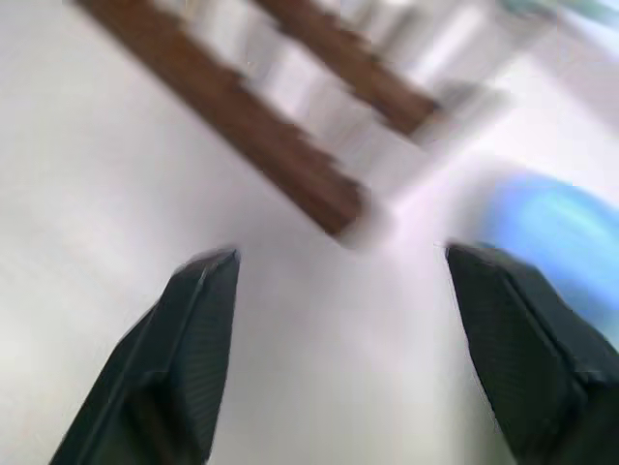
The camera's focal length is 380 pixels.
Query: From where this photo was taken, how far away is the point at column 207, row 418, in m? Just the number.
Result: 0.072
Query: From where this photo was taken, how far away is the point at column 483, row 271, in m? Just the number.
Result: 0.081
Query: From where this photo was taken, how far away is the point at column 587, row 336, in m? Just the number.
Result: 0.061
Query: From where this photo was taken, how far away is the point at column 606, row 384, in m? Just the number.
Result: 0.055
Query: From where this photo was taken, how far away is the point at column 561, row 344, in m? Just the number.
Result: 0.060
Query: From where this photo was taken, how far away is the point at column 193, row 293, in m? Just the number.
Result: 0.071
